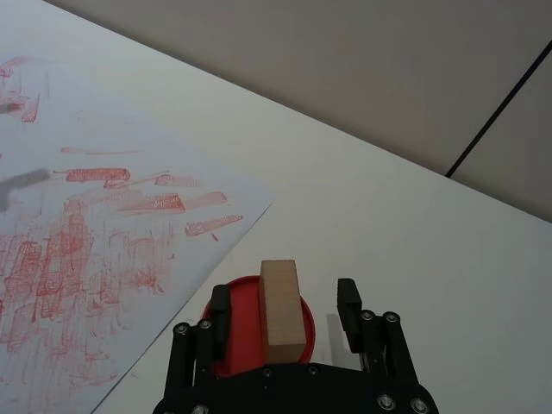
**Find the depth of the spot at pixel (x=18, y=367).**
Approx. 18.4 centimeters

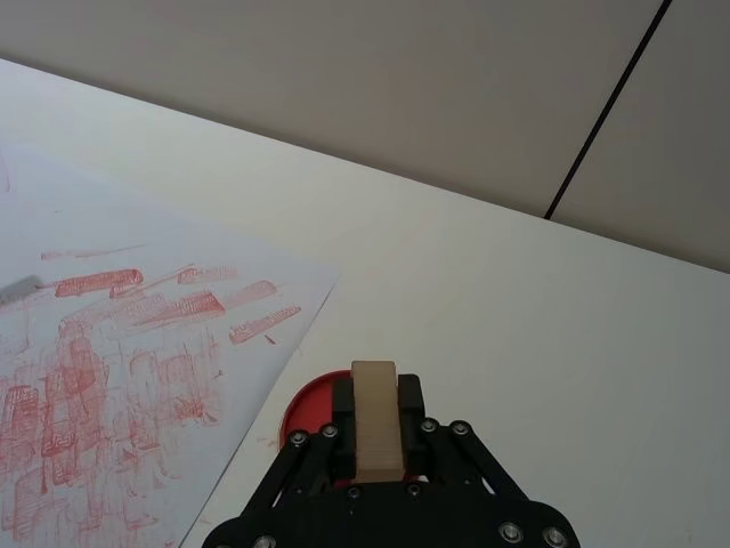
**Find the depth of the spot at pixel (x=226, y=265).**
Approx. 27.2 centimeters

